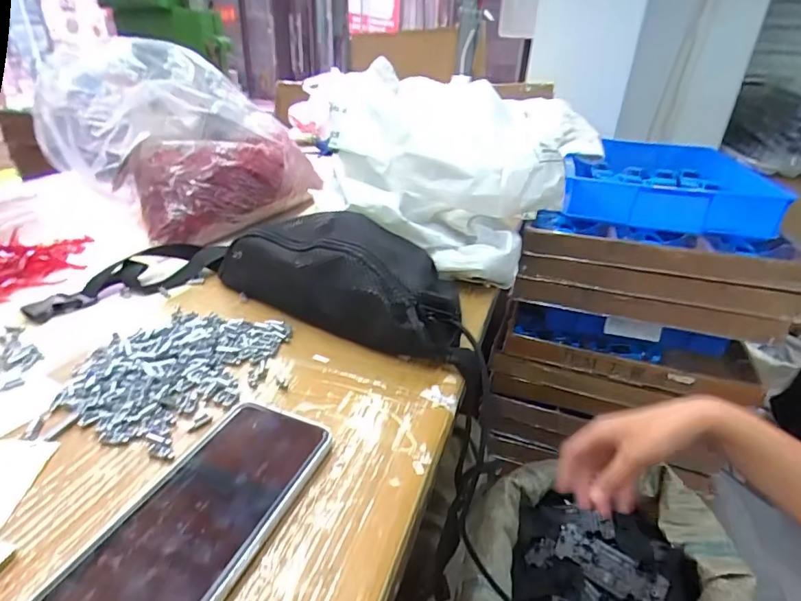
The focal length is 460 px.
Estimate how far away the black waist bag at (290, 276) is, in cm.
48.5
